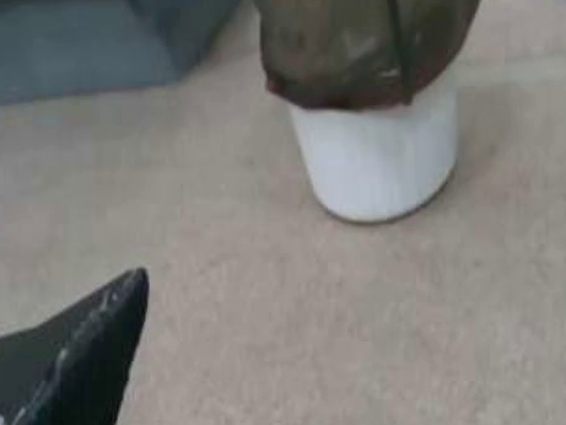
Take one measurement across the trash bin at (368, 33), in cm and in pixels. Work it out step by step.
Actual span ≈ 23.0 cm
Edges: (261, 47), (471, 21)
Apparent span = √((471 − 261)² + (47 − 21)²) = 212 px
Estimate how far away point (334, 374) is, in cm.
62.2
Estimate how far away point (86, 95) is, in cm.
122.2
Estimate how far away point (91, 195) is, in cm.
96.8
